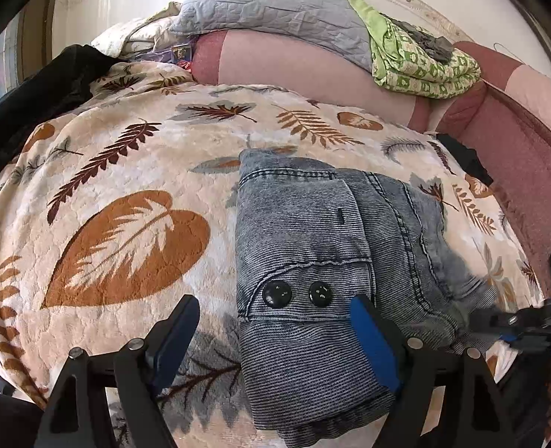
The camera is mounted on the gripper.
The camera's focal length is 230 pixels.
The spot at <256, 112> — depth? Answer: The spot at <256, 112> has a depth from the camera of 38.0 cm.
what is distance of the spot at <107, 80> to the camera Answer: The depth of the spot at <107, 80> is 41.5 cm.
What is the depth value of the spot at <414, 127>? Answer: From where the picture was taken, the spot at <414, 127> is about 63.0 cm away.
camera to the spot at <319, 126> distance pls Answer: Measured from the camera, the spot at <319, 126> is 38.9 cm away.
Measure how far the spot at <134, 101> and the spot at <414, 127> are from each other. Answer: The real-world distance between the spot at <134, 101> and the spot at <414, 127> is approximately 81.2 cm.
please estimate depth for the spot at <342, 158> Answer: The spot at <342, 158> sits 31.6 cm from the camera.
